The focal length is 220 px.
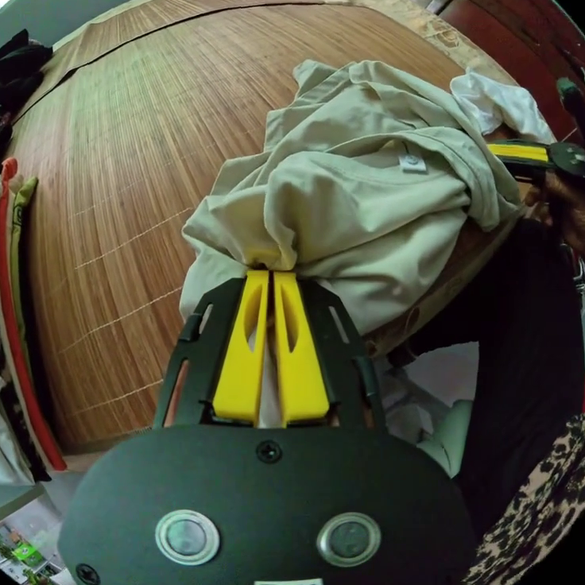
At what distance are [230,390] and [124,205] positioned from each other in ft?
0.744

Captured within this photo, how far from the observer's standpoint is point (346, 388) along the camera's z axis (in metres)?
0.070

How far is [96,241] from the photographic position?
17.0 cm

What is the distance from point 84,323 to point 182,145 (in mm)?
216

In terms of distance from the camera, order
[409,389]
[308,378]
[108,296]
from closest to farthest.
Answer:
[308,378]
[108,296]
[409,389]

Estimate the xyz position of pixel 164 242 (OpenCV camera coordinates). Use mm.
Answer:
(-117, -45, 180)

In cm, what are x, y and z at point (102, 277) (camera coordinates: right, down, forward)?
(-18.2, -1.1, 16.6)

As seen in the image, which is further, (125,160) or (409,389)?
(409,389)

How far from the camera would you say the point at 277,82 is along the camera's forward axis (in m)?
0.220

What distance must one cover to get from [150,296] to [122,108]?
295mm

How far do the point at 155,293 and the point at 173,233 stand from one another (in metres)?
0.058

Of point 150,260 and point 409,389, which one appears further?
point 409,389

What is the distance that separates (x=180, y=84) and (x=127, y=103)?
3.37 inches

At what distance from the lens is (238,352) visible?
77 millimetres

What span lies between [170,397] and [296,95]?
0.326 meters

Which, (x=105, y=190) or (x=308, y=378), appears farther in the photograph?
(x=105, y=190)

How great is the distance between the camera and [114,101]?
0.625ft

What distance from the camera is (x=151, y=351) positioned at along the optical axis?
166mm

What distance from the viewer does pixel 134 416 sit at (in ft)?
0.498

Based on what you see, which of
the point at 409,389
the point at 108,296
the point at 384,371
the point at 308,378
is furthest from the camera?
the point at 384,371

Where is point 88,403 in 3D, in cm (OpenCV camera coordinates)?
(-19.9, 11.7, 14.8)

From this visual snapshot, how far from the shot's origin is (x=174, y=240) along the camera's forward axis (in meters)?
0.182

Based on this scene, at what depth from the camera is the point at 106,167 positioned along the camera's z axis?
18.0cm
